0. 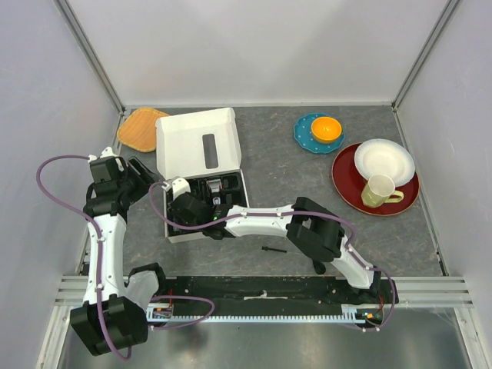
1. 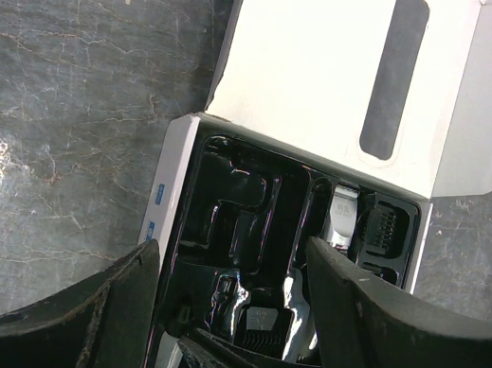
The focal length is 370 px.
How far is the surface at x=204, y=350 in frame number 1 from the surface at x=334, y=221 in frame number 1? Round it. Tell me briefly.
Straight line: 16 cm.
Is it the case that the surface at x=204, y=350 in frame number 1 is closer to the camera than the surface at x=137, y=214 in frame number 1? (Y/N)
Y.
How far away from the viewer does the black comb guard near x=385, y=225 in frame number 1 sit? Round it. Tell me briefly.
Close to 37 cm.
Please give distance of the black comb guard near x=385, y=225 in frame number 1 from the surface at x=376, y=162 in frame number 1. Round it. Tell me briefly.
Around 7 cm.
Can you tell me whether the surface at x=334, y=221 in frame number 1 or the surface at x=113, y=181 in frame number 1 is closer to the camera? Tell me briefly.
Going with the surface at x=113, y=181 in frame number 1.
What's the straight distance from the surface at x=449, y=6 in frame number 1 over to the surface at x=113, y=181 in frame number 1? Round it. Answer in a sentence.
I get 35 cm.
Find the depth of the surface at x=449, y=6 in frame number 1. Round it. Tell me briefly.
Close to 36 cm.
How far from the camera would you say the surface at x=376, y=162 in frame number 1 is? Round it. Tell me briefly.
Roughly 34 cm.
